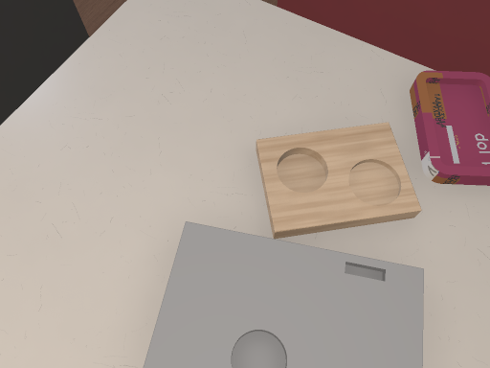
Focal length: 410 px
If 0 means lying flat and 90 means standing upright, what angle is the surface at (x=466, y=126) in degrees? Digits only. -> 0
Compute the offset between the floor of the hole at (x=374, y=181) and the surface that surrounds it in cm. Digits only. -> 0.5
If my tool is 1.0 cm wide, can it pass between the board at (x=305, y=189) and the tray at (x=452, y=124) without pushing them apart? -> yes
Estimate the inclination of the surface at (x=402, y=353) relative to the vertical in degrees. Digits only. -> 90
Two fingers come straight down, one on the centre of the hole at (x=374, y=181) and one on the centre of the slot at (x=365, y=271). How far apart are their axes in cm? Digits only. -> 7.8
